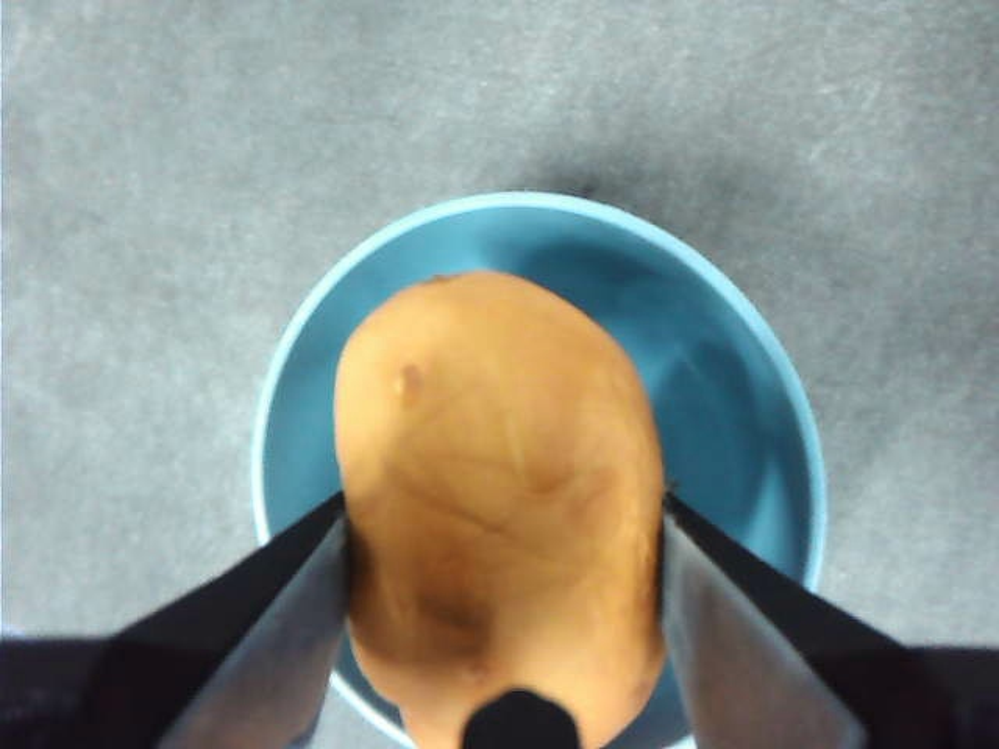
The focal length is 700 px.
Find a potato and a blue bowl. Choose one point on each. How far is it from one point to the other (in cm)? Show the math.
Potato: pixel (497, 443), depth ~ 10.0 cm
Blue bowl: pixel (734, 414), depth ~ 16.8 cm
Gap across the image ~ 5.5 cm
Depth gap = 16.8 - 10.0 = 6.8 cm
Distance = sqrt(gap across the image**2 + depth gap**2) = sqrt(5.5**2 + 6.8**2) = 8.7 cm
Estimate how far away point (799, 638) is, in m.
0.083
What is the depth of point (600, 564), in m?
0.104
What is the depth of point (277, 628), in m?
0.089
